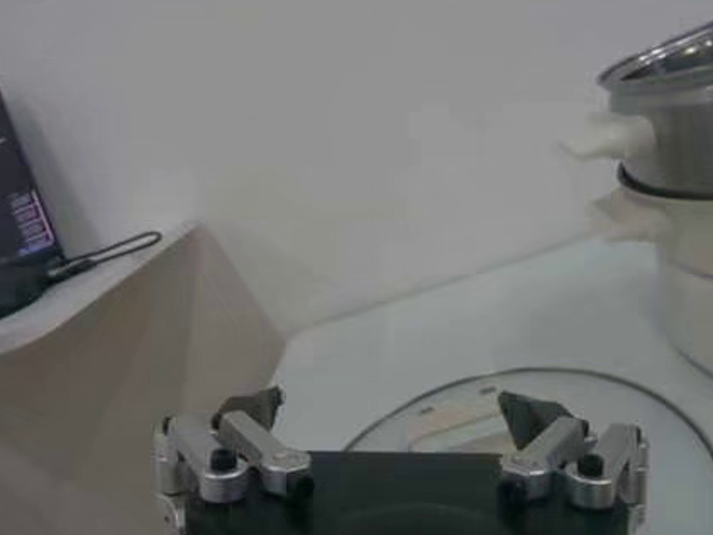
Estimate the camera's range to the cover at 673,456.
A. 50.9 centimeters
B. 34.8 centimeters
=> B.
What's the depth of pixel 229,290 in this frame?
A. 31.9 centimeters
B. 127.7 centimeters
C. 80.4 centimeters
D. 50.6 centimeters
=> C.
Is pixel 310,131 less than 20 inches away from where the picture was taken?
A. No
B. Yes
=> A.
